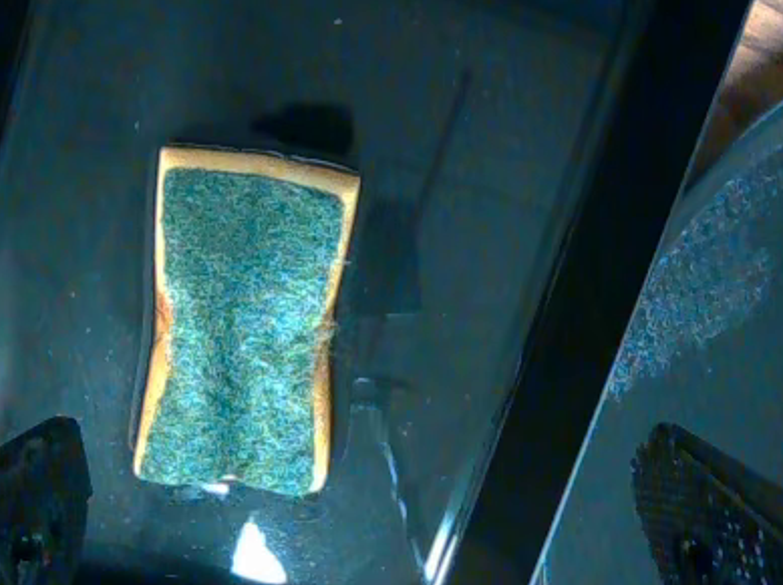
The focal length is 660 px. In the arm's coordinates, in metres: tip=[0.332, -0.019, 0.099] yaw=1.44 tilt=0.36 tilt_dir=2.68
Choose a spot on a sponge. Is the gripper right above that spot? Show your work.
Sponge: at (248, 316)
Where the gripper would land: (324, 315)
Error right in the image ≈ -0.020 m
Error up in the image ≈ 0.000 m
Image right, in the arm's axes = (cos(yaw), sin(yaw)) = (cos(1.44), sin(1.44)) = (0.130, 0.991)
Image up, in the arm's axes = (-sin(yaw), cos(yaw)) = (-0.991, 0.130)
Move = error right * image right + error up * image up = -0.020 * (0.130, 0.991) + 0.000 * (-0.991, 0.130) = (-0.003, -0.020) m
Goal = tip + move = (0.332, -0.019) + (-0.003, -0.020) = (0.329, -0.039) m
Length of the move = sqrt((-0.003)^2 + (-0.020)^2) = 0.02022 m
Lined up (within 0.02 m)? 0.02022 >= 0.02, so no
